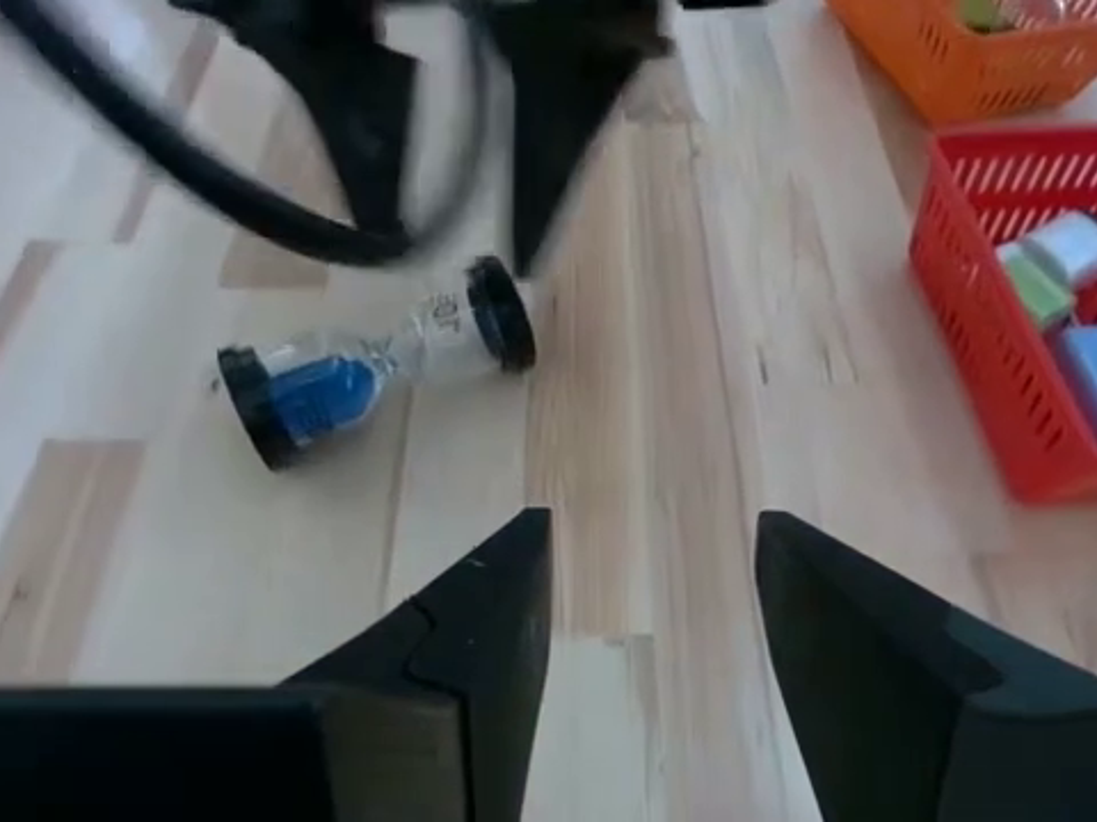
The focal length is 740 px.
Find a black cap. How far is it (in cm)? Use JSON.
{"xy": [506, 329], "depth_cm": 26.1}
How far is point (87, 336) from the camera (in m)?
0.29
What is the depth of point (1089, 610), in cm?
24.7
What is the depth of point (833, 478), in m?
0.27
